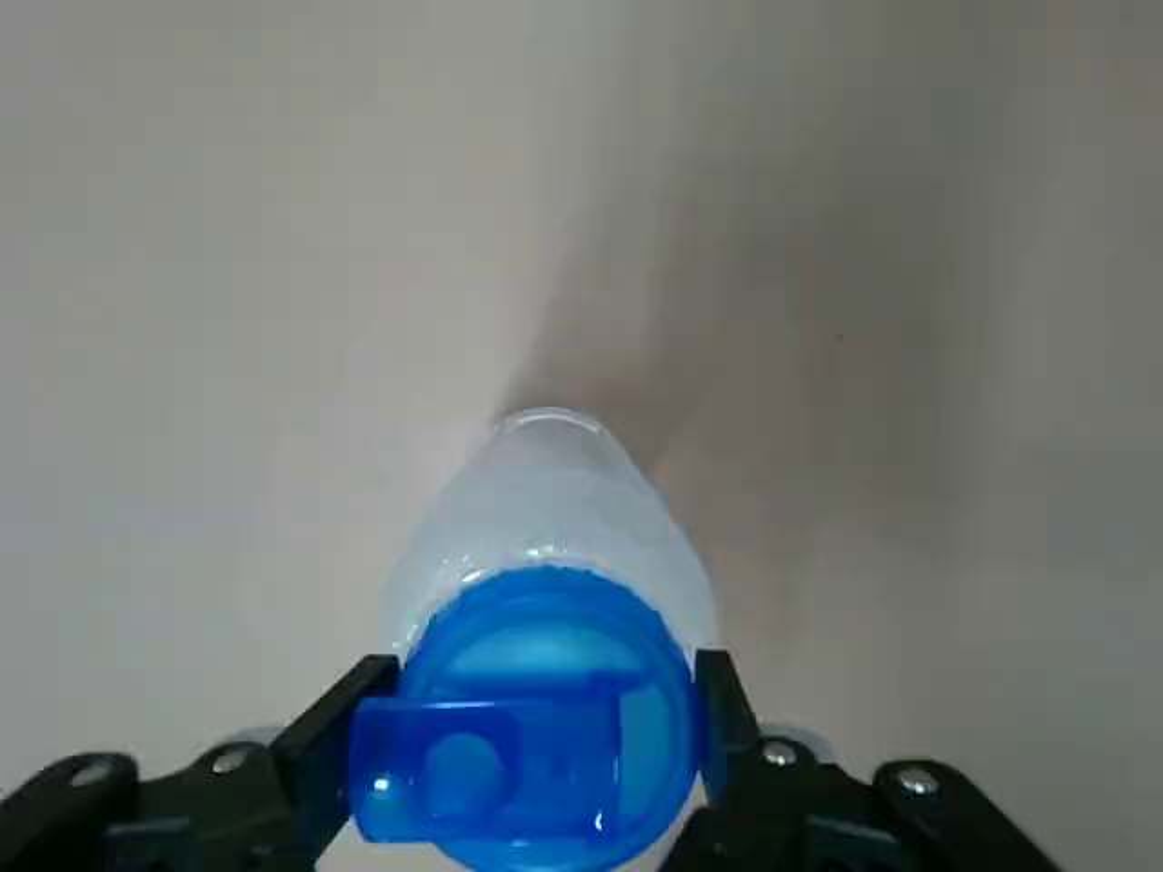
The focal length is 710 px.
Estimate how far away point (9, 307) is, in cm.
37.4
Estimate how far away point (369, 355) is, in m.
0.376
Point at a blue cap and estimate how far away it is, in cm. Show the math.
Position in the image: (531, 745)
Opposite edges: (355, 717), (691, 717)
Size in the image = 691 - 355 = 336 px
Real size ~ 6.2 cm
Distance = focal length * real size / size in the image = 710 * 6.2 / 336 = 13.1 cm
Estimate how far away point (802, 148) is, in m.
0.361
